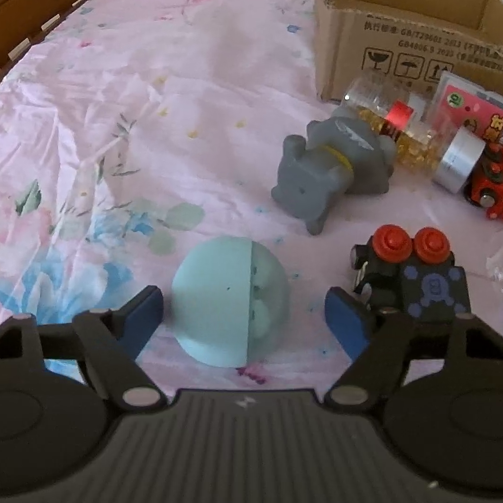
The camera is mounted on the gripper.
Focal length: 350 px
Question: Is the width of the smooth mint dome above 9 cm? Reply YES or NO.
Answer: NO

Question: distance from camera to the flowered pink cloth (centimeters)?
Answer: 22.2 cm

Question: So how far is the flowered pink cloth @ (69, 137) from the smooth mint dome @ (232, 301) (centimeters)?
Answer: 16.8 cm

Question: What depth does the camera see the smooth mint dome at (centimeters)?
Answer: 13.8 cm

